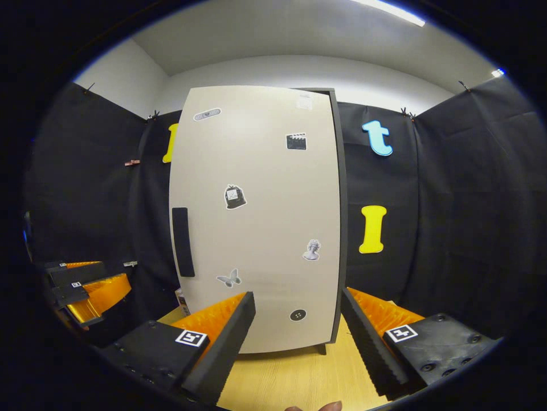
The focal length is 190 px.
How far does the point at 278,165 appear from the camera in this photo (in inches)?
13.19

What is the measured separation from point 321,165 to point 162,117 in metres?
1.04

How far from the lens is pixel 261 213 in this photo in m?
0.33

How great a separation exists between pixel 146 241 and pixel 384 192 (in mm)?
1353

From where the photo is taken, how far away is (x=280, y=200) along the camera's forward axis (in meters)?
0.34

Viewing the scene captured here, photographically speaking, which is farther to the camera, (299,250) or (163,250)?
(163,250)

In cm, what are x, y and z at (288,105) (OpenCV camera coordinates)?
(2.6, -24.7, 34.1)

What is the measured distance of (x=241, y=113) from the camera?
12.57 inches

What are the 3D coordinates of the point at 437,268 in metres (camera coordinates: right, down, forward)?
(0.844, 0.370, 0.607)

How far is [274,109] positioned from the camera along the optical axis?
1.097 feet

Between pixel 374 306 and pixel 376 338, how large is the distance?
0.125ft

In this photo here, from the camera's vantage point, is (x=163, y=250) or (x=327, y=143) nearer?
(x=327, y=143)

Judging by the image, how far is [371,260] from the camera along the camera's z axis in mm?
895

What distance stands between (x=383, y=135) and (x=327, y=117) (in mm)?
777

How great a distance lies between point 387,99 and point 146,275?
6.854 ft

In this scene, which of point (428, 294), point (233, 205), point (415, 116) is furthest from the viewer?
point (415, 116)

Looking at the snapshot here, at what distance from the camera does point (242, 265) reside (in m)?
0.32

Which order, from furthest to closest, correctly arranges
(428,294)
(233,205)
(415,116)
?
(415,116)
(428,294)
(233,205)

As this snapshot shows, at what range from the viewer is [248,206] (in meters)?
0.32

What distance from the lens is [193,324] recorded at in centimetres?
8.2

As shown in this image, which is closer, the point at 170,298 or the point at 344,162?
the point at 344,162

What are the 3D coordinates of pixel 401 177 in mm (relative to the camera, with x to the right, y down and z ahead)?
(744, -195, 862)

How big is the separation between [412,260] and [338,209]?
0.93 m
